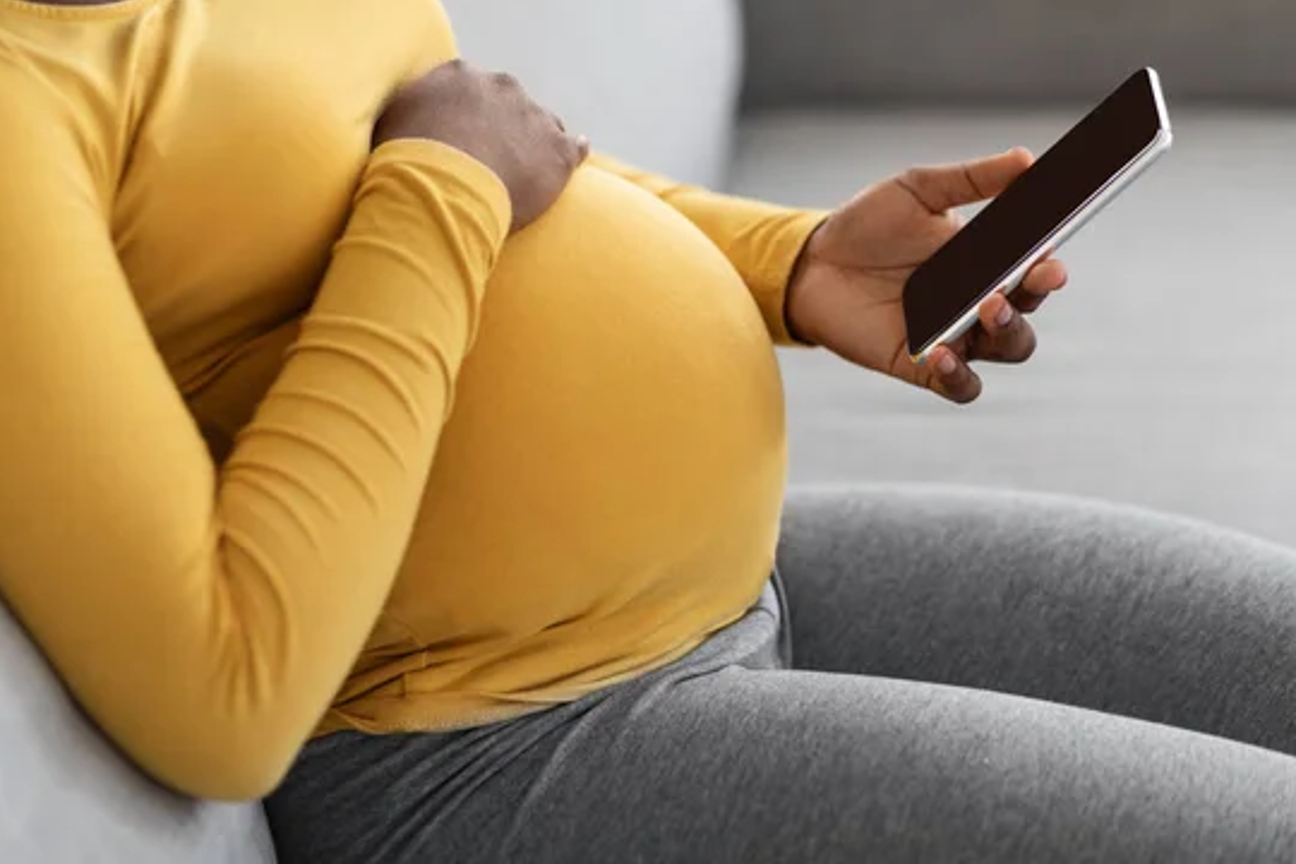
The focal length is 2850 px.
What is the maximum extent of the smartphone at (1038, 212)?
Answer: 14.2 cm
What distance is the smartphone at (1038, 212) from the camera at?
Answer: 116.0 cm
